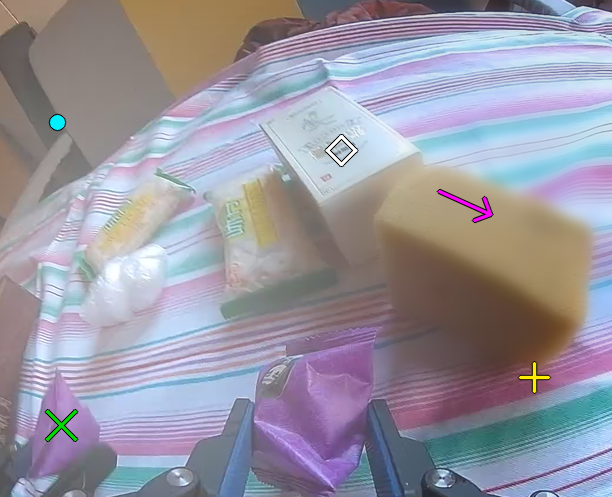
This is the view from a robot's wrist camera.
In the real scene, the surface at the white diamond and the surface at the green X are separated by 18.8 centimetres, point to point.
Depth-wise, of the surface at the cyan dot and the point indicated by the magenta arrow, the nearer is the point indicated by the magenta arrow.
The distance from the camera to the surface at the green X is 12.8 centimetres.
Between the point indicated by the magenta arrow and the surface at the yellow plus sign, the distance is 6.8 centimetres.
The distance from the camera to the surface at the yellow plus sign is 11.8 centimetres.
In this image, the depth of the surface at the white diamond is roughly 16.7 centimetres.
